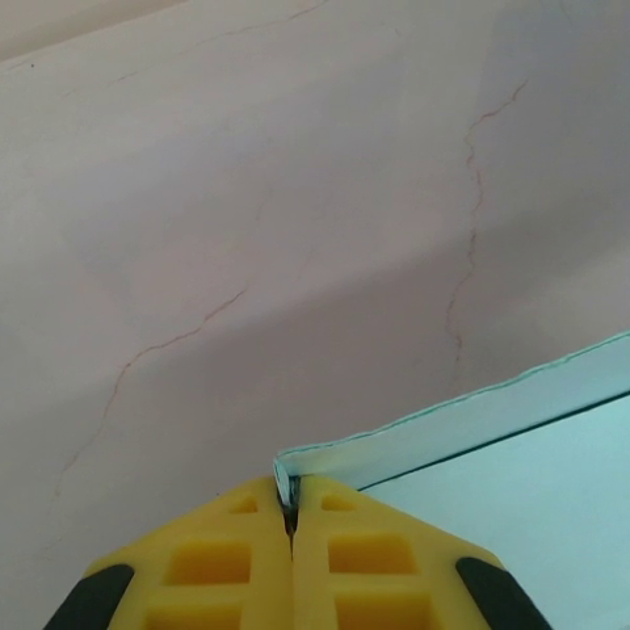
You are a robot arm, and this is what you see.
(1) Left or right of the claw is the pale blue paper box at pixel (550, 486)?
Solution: right
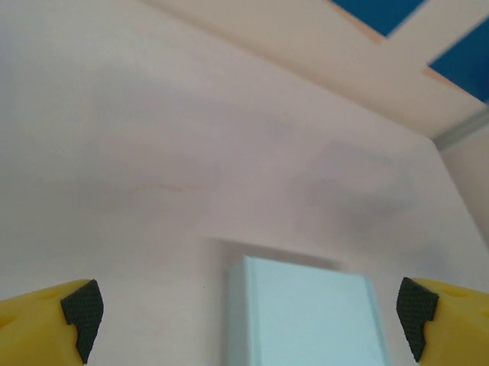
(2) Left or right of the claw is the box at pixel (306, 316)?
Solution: right
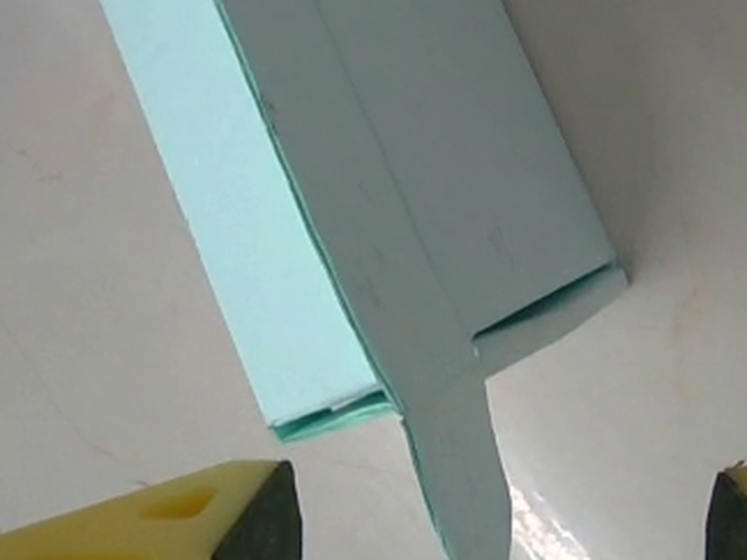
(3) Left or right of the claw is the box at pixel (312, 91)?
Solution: left
